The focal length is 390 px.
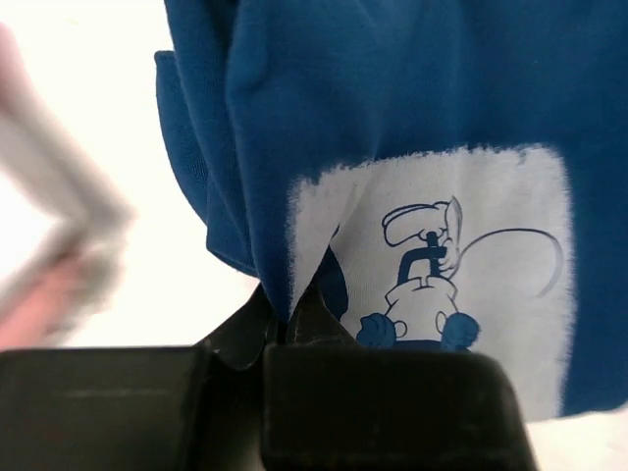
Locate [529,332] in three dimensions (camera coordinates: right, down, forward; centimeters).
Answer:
(12.0, 5.0, 20.6)

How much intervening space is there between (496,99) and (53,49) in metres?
0.261

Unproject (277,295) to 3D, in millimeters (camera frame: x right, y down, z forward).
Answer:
(-9, 17, 116)

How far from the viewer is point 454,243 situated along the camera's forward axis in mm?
183

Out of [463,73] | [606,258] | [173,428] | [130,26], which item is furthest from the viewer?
[130,26]

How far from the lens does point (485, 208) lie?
186mm

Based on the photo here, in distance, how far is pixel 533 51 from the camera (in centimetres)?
16.7

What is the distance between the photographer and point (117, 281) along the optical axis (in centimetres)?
27.0

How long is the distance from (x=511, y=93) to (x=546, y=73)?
1.7cm

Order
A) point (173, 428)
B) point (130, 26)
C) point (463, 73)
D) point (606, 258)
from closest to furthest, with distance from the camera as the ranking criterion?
point (173, 428) < point (463, 73) < point (606, 258) < point (130, 26)

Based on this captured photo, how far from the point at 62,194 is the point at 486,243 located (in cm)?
25.3

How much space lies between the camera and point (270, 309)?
104mm

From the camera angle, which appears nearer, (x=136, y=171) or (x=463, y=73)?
(x=463, y=73)

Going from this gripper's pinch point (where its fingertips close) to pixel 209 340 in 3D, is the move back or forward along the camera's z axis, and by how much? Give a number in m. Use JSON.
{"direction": "back", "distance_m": 0.066}

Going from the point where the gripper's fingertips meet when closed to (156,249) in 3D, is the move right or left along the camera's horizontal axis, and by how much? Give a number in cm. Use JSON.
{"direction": "left", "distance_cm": 9.5}

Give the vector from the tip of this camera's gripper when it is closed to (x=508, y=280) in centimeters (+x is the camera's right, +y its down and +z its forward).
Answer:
(11.0, 0.4, 4.8)

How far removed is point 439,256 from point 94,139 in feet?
0.735

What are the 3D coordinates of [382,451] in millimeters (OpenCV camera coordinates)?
(6, 16, 29)

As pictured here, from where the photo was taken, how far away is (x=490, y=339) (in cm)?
20.2

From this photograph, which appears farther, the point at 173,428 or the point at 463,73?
the point at 463,73

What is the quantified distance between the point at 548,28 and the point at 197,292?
0.779 feet

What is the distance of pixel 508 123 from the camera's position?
0.582ft

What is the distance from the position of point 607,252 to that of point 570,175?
0.148 ft

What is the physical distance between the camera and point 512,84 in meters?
0.172

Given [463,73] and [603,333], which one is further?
[603,333]

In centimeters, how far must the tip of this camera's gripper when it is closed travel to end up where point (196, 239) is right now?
12.2

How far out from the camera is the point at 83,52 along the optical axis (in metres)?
0.238
